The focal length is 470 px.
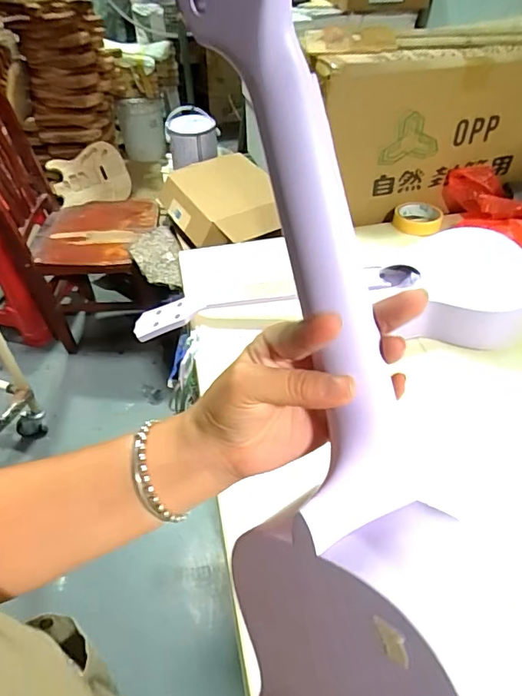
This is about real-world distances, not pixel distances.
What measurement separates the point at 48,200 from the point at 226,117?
1367 millimetres

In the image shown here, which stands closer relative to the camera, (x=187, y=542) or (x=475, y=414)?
(x=475, y=414)

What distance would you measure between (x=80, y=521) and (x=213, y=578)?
1.00m

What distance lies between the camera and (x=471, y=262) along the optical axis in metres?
0.68

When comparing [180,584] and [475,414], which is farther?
[180,584]

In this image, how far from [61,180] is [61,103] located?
368mm

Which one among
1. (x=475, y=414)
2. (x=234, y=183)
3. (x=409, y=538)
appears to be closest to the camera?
(x=409, y=538)

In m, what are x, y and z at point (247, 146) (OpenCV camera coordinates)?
(-0.053, -0.792, 1.854)

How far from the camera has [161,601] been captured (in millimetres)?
1124

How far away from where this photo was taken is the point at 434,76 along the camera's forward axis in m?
0.75

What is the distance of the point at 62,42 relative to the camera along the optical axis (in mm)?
2179

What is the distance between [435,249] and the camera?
0.73 m

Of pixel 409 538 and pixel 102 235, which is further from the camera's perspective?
pixel 102 235

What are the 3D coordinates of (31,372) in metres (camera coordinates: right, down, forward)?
(-0.823, 0.087, 1.693)

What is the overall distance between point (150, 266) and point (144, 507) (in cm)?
116.9

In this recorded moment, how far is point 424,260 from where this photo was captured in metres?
0.72

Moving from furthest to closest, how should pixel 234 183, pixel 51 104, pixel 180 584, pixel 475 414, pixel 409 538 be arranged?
pixel 51 104, pixel 234 183, pixel 180 584, pixel 475 414, pixel 409 538

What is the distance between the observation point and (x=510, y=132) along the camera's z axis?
859mm

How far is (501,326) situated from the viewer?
63.3 centimetres

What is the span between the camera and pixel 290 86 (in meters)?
0.22

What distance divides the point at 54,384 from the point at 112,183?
129.9cm

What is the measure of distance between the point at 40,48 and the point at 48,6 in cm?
17.9

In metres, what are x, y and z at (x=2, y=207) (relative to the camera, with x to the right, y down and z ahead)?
(-0.783, -0.427, 1.429)
